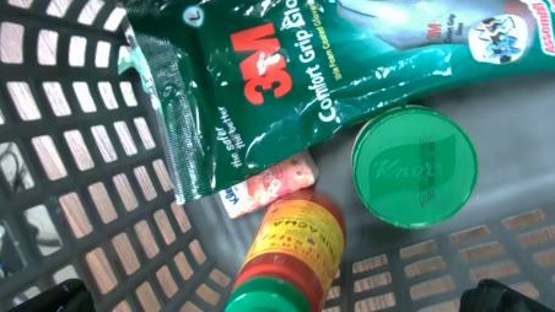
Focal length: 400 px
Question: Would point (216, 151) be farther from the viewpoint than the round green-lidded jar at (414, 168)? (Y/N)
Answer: Y.

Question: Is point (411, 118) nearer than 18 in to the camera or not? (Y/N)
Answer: Y.

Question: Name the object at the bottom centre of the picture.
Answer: A red bottle with a green cap

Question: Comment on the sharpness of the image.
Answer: Slightly soft, but mostly readable

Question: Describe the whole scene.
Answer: A dark plastic basket with slotted sides holds a few household items. There is a green 3M Comfort Grip Gloves package, a container with a round green Knorr lid, a red bottle with a yellow label and a small pinkish packet. Dark gripper tips show at the bottom edge of the view.

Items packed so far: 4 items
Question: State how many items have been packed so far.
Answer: 4 items have been packed so far.

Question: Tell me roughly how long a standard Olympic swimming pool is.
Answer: A standard Olympic swimming pool is 50 metres long.

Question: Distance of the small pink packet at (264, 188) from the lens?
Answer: About 11.6 in.

